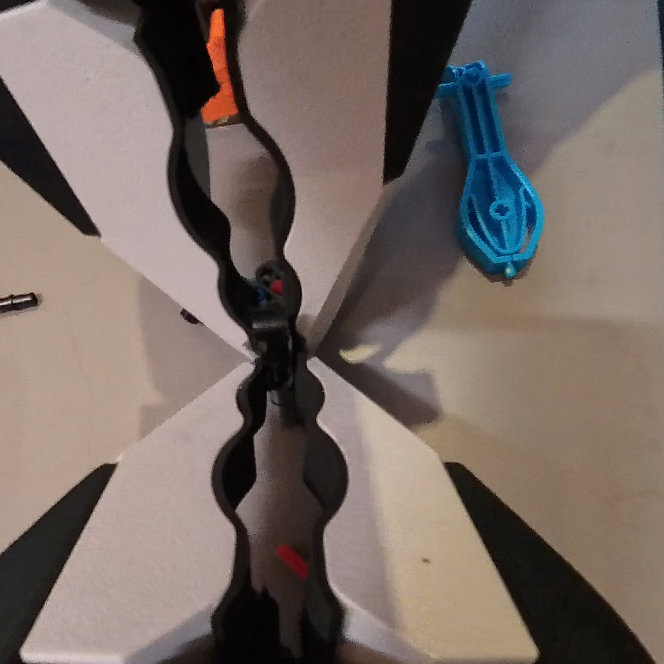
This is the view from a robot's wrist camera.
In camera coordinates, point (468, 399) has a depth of 16 centimeters.
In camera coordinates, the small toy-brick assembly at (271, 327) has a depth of 13 centimeters.
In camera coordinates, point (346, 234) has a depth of 12 centimeters.
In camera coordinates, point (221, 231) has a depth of 12 centimeters.
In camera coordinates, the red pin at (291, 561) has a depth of 14 centimeters.
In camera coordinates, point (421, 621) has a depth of 6 centimeters.
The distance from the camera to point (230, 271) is 13 centimeters.
